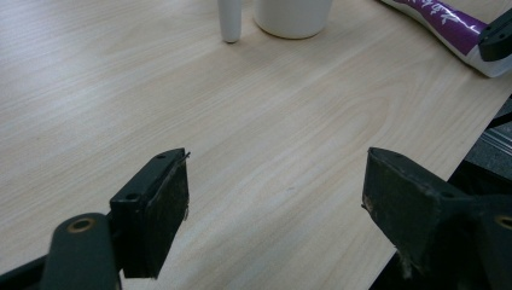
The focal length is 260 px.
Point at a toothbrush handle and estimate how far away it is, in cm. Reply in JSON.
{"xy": [230, 38], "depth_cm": 22.2}
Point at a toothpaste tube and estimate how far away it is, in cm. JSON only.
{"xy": [458, 29], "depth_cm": 22.0}
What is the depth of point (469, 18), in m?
0.22
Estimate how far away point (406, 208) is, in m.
0.07
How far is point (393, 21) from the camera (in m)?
0.27
